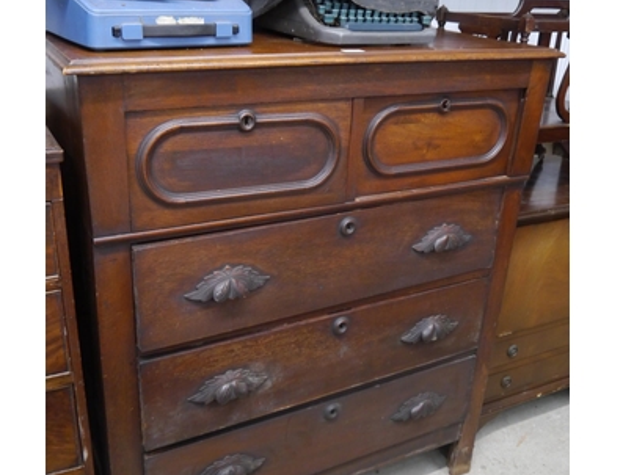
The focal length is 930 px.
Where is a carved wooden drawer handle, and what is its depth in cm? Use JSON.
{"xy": [228, 284], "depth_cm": 165.9}
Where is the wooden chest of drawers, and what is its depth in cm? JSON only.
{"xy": [283, 264], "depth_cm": 173.1}
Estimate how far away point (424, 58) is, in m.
1.694
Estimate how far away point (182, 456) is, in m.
1.795
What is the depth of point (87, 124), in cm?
148.0
